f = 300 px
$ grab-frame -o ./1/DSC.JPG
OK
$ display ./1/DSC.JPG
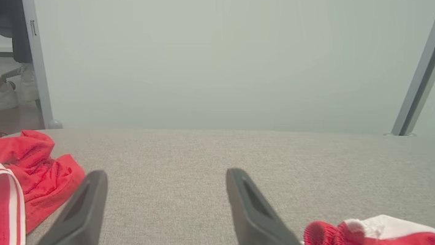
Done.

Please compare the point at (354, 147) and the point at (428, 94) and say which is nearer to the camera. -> Between the point at (354, 147) and the point at (428, 94), the one that comes first in depth is the point at (354, 147).
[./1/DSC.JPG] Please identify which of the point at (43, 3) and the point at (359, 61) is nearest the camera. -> From the camera's viewpoint, the closer of the point at (43, 3) and the point at (359, 61) is the point at (43, 3).
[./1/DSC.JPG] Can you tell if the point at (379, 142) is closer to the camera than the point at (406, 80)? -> Yep
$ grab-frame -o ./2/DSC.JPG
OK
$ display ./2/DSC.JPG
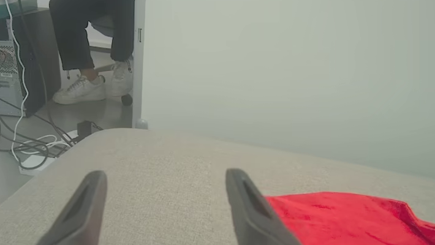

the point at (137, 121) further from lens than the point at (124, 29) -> Nope
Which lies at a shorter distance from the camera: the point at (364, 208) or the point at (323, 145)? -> Out of the point at (364, 208) and the point at (323, 145), closest to the camera is the point at (364, 208).
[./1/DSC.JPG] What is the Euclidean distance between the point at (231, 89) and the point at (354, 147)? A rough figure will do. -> The point at (231, 89) and the point at (354, 147) sit about 16 inches from each other.
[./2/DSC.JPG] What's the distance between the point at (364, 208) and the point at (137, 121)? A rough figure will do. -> The real-world distance between the point at (364, 208) and the point at (137, 121) is approximately 28 inches.
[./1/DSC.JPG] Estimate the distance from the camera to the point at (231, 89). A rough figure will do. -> The distance between the lens and the point at (231, 89) is 33 inches.
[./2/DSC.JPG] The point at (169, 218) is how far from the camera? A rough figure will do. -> The point at (169, 218) has a depth from the camera of 13 inches.
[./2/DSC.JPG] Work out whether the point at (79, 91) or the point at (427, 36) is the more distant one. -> Comparing how far the point at (79, 91) and the point at (427, 36) are from the camera, the farther is the point at (79, 91).
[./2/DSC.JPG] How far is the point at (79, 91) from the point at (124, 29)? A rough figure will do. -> The direct distance between the point at (79, 91) and the point at (124, 29) works out to 18 inches.
